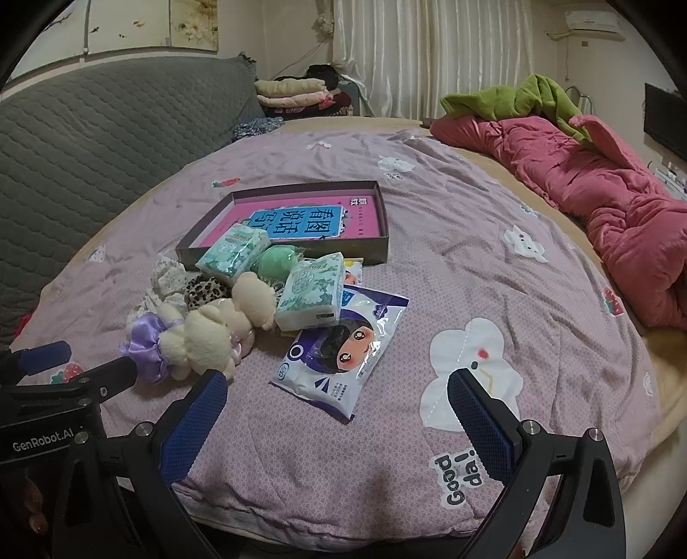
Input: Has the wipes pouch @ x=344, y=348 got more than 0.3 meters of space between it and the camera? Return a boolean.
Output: False
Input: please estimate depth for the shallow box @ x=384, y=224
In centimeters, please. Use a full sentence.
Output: The estimated depth of the shallow box @ x=384, y=224 from the camera is 34.0 centimeters.
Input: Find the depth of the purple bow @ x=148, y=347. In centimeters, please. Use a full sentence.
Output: The purple bow @ x=148, y=347 appears at a camera distance of 17.7 centimeters.
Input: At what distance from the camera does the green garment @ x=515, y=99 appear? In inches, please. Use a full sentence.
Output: The green garment @ x=515, y=99 appears at a camera distance of 25.7 inches.
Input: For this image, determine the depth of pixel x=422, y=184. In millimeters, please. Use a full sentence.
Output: Pixel x=422, y=184 sits 517 millimeters from the camera.
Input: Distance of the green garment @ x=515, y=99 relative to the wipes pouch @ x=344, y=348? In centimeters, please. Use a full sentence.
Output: Taking depth into account, the wipes pouch @ x=344, y=348 and the green garment @ x=515, y=99 are 115.9 centimeters apart.
